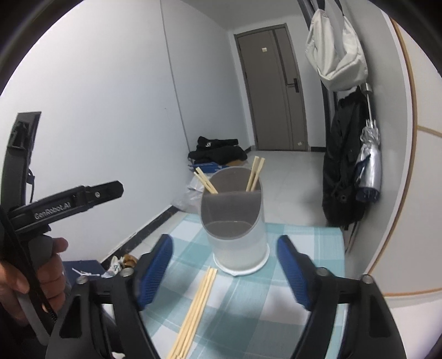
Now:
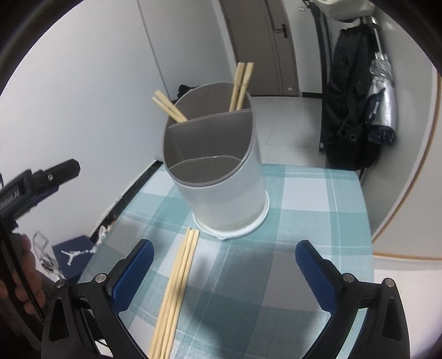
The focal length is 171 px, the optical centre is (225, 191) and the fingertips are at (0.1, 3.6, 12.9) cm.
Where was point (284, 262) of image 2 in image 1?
[277, 292]
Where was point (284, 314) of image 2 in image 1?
[276, 326]
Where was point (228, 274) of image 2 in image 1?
[237, 299]
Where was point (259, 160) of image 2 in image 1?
[264, 221]
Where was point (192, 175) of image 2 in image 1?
[220, 232]
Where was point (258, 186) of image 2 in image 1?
[262, 240]
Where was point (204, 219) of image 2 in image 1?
[223, 261]
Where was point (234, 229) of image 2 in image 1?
[243, 269]
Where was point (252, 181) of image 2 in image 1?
[258, 238]
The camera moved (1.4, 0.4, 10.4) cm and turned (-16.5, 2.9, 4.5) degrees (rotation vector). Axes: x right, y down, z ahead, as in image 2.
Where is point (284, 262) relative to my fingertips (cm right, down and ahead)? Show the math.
Match in image 1: (277, 292)
Lens distortion: too large to triangulate
Depth by eye ≈ 18.5 cm
Right of the camera ≈ 7.1 cm
Down from the camera ≈ 8.6 cm
Offset = (right, down, depth) - fingertips = (7.1, 8.6, 18.5) - (0.1, 3.6, 12.9) = (7.0, 5.0, 5.6) cm
Between the fingers? no
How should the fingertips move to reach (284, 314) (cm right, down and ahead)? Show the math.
Match in image 1: (276, 326)
Lens distortion: too large to triangulate
Depth by eye ≈ 13.8 cm
Right of the camera ≈ 6.3 cm
Down from the camera ≈ 13.1 cm
Offset = (right, down, depth) - fingertips = (6.3, 13.1, 13.8) - (0.1, 3.6, 12.9) = (6.2, 9.5, 0.9) cm
Between the fingers? no
